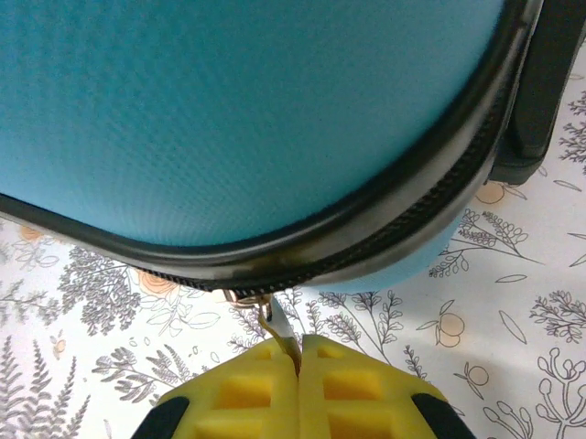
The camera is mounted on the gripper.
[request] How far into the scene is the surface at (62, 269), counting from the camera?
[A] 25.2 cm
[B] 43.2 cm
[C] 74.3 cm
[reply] A
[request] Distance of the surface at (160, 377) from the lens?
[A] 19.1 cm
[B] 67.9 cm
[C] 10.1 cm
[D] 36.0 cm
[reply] A
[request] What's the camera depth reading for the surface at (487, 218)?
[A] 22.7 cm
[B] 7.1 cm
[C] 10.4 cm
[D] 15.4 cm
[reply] D
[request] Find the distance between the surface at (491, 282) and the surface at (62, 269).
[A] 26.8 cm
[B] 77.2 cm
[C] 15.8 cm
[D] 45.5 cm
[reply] A
